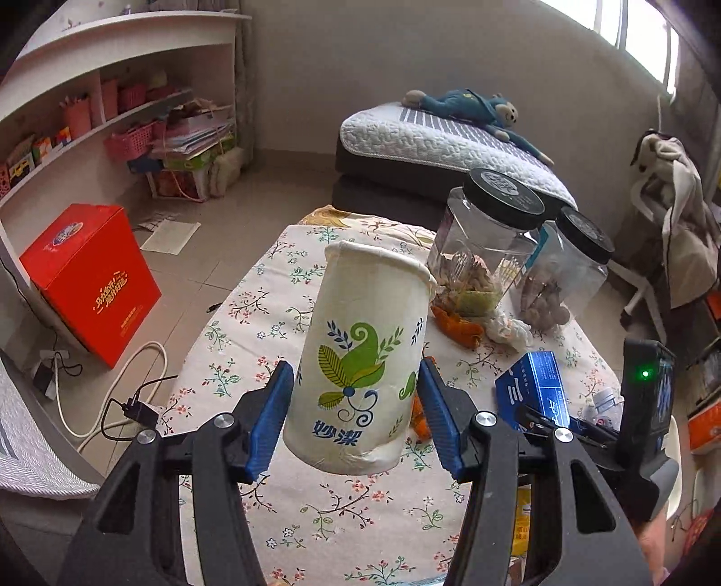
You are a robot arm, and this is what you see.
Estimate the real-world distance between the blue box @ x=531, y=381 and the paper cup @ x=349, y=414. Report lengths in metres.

0.223 m

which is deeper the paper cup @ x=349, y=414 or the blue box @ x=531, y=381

the blue box

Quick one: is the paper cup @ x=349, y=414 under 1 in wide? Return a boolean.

false

